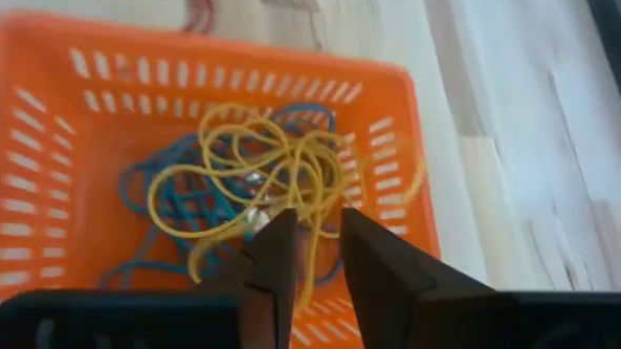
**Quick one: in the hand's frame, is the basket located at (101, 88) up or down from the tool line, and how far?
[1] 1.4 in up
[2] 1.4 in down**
[1] 1.4 in up

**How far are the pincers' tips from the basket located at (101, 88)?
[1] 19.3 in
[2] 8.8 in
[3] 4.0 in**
[3] 4.0 in

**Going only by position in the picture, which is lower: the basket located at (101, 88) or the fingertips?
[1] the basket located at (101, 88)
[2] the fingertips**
[2] the fingertips

